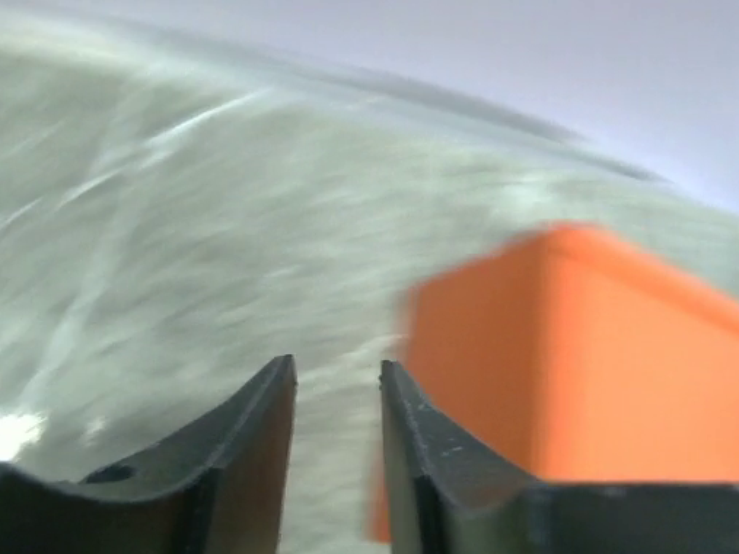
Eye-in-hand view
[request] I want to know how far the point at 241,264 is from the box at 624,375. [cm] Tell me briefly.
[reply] About 21.8 cm.
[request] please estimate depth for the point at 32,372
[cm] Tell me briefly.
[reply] Approximately 27.7 cm.
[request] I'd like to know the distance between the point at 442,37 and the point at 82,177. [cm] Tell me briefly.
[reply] Somewhere around 25.6 cm.
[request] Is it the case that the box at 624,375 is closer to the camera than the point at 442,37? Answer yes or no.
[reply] Yes.
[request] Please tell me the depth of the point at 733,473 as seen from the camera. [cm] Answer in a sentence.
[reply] The point at 733,473 sits about 28.6 cm away.
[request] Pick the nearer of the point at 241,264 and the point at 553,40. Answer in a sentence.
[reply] The nearer one is the point at 241,264.
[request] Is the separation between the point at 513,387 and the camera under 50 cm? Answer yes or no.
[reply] Yes.
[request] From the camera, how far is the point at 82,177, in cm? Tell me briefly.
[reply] 31.3 cm, roughly.
